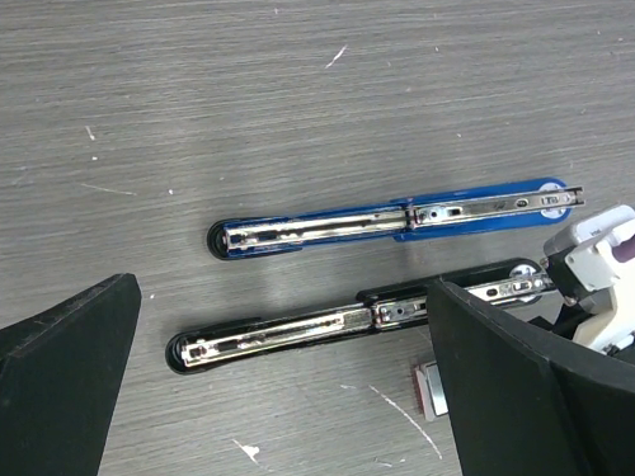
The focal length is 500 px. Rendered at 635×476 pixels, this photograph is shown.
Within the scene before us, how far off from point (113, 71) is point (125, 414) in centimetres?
23.4

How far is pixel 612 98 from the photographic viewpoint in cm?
43.3

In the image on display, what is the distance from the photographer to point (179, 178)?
0.342 m

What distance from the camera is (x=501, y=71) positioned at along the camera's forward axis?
1.338 ft

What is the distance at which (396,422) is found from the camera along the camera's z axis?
37.3 centimetres

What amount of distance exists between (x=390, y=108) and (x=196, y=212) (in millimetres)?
167

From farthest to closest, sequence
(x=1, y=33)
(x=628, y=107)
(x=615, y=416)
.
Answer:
(x=628, y=107), (x=1, y=33), (x=615, y=416)

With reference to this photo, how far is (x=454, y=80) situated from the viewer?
0.397 m

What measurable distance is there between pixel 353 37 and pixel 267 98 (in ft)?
0.277

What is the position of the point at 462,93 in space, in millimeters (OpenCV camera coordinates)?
(115, -115, 399)

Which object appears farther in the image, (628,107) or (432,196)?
(628,107)

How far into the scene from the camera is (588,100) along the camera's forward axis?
1.400ft

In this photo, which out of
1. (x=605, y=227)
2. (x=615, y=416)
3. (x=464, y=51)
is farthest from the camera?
(x=464, y=51)

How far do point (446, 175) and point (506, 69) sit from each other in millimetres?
105

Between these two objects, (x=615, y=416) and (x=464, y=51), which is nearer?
(x=615, y=416)

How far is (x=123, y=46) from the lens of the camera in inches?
13.25

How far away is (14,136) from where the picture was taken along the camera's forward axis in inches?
12.47

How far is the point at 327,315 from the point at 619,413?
0.912 ft

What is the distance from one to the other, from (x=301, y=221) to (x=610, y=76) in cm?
30.5

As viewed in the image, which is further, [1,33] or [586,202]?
[586,202]

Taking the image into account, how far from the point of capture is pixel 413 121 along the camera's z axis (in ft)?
1.270

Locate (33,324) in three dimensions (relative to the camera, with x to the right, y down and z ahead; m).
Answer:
(-0.058, 0.018, 0.098)

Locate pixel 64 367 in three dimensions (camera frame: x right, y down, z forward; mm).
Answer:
(-51, 26, 98)
